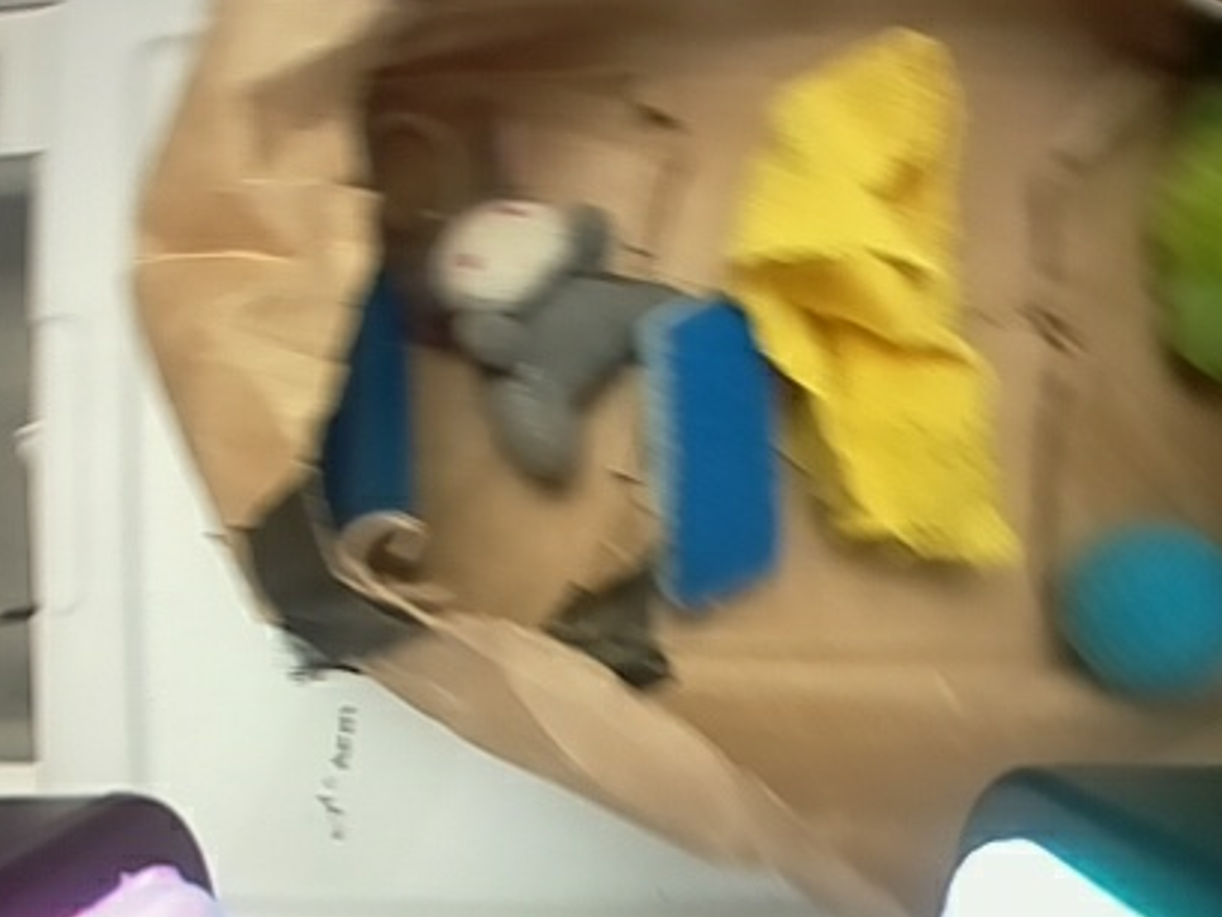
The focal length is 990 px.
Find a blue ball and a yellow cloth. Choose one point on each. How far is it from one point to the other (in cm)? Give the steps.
Blue ball: at (1154, 613), depth ≈ 21.4 cm
Yellow cloth: at (844, 279), depth ≈ 21.7 cm
Gap across the image ≈ 10.2 cm
Depth gap = 21.7 - 21.4 = 0.3 cm
Distance = sqrt(gap across the image^2 + depth gap^2) = sqrt(10.2^2 + 0.3^2) = 10.2 cm
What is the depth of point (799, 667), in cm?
25.9
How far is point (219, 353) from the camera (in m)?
0.155
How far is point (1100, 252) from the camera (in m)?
0.256
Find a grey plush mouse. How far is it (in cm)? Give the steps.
Position in the image: (536, 309)
Opposite edges: (434, 268), (615, 373)
Span in the image = sqrt((615 - 434)^2 + (373 - 268)^2) = 209 px
Actual span ≈ 5.1 cm
Depth = focal length * actual span / span in the image = 990 * 5.1 / 209 = 24.2 cm
